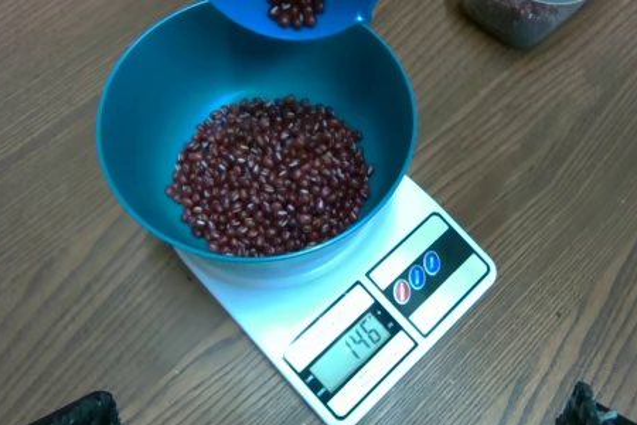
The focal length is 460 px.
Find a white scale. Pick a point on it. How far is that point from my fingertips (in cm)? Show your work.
Where the fingertips would meet: pixel (342, 419), depth ≈ 9.5 cm
White scale: pixel (343, 327), depth ≈ 29.0 cm
Forward = object depth − fingertip depth = 29.0 − 9.5 = 19.5 cm
Right of the fingertips ≈ -0.2 cm
Down from the fingertips ≈ 1.1 cm
Straight-line distance = √(forward² + right² + down²) = √(19.5² + (-0.2)² + 1.1²) = 19.5 cm
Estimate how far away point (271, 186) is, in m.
0.274
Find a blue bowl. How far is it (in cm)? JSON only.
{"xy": [198, 64], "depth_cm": 28.7}
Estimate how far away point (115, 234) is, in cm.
32.4
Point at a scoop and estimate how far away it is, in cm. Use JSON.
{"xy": [252, 20], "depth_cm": 26.4}
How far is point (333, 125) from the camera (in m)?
0.299
